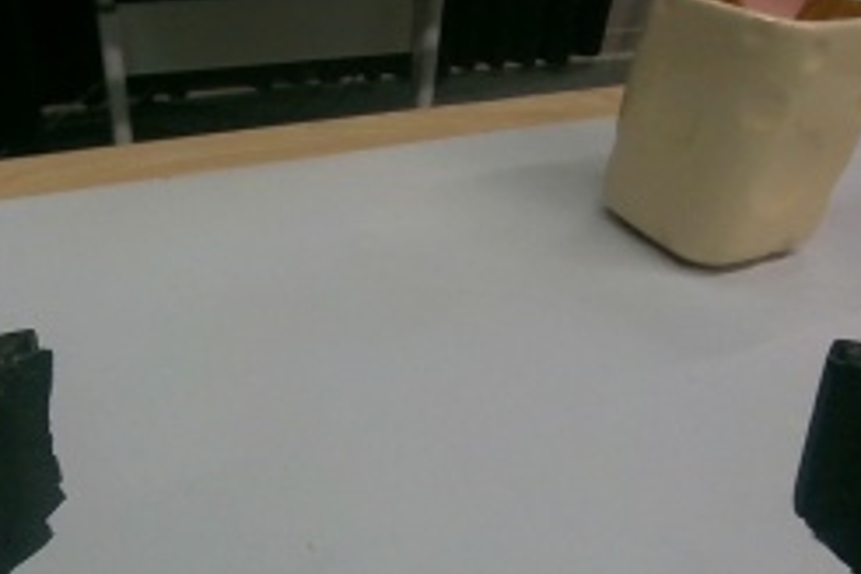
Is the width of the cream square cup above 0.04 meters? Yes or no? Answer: yes
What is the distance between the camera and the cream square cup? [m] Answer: roughly 0.297 meters
